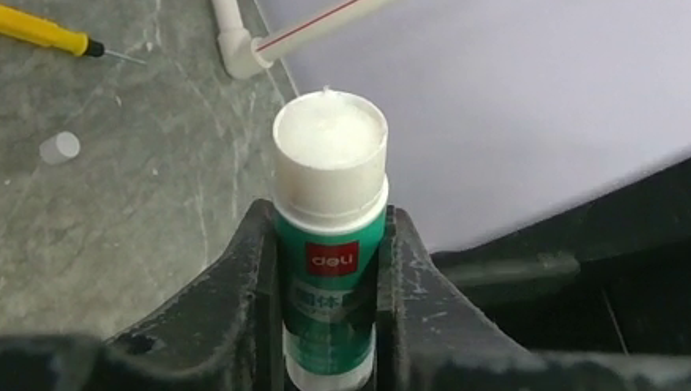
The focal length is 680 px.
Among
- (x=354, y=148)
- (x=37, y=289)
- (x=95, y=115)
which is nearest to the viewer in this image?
(x=354, y=148)

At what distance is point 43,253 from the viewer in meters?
0.490

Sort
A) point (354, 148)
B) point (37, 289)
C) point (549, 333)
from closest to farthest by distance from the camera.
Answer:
point (354, 148) → point (549, 333) → point (37, 289)

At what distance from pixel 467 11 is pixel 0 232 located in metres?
0.522

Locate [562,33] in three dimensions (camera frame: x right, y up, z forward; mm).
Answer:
(238, 177, 725)

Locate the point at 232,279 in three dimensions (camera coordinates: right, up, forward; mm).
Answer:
(-16, -12, 100)

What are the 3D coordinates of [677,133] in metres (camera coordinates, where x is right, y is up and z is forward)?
(0.362, 0.068, 0.723)

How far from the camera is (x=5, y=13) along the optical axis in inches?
19.35

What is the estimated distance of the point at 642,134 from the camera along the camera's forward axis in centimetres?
73.7

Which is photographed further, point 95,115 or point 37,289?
point 95,115

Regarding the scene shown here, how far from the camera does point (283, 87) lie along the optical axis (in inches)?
31.06

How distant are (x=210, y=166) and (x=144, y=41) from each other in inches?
5.13

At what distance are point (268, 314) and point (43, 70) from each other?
503 millimetres

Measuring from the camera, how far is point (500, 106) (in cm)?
78.3

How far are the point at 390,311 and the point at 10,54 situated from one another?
1.648 ft

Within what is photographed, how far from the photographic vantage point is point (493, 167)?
81.7cm

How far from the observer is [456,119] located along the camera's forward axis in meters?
0.810

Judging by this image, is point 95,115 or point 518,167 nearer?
point 95,115

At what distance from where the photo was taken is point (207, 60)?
2.262 feet

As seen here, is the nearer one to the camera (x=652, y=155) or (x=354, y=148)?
(x=354, y=148)

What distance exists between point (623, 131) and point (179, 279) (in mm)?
496

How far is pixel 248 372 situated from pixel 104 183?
0.506 meters

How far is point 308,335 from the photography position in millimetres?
132
